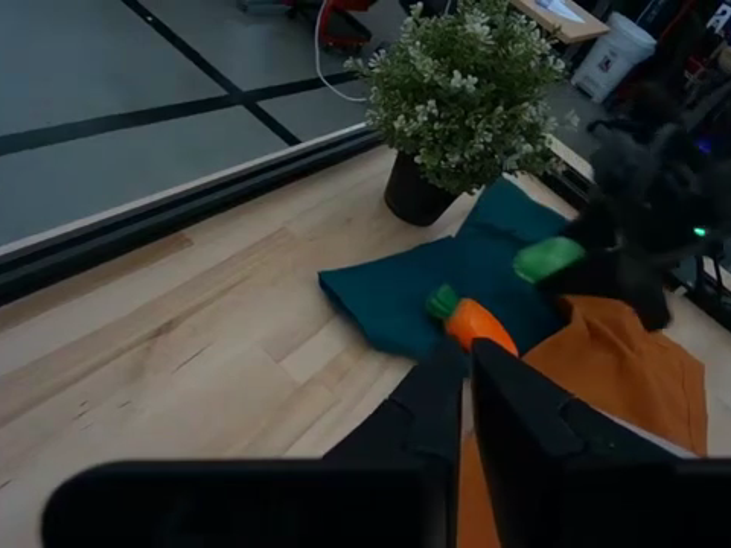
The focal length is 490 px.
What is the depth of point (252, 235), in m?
0.413
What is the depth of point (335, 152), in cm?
53.0
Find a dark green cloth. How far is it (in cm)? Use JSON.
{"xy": [379, 289], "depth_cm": 42.6}
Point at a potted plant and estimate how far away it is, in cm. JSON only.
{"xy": [460, 78], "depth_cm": 36.6}
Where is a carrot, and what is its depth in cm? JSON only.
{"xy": [471, 324], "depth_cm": 40.8}
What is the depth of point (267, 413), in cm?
32.0
